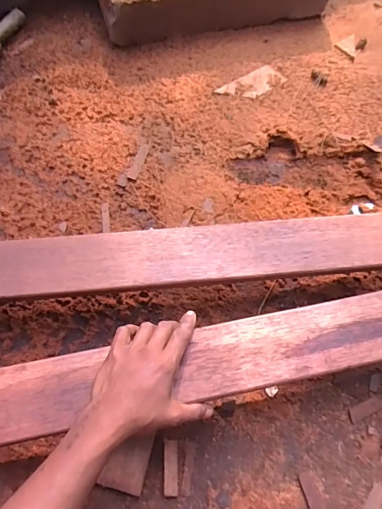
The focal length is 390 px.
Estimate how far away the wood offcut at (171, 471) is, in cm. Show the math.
Endpoints: (170, 438), (170, 497)
Physical size ≈ 7.9 cm
Size in pixels = 497 - 438 = 59 px
Distance from the camera = focal length · physical size / size in pixels = 390 · 7.9 / 59 = 52.2 cm
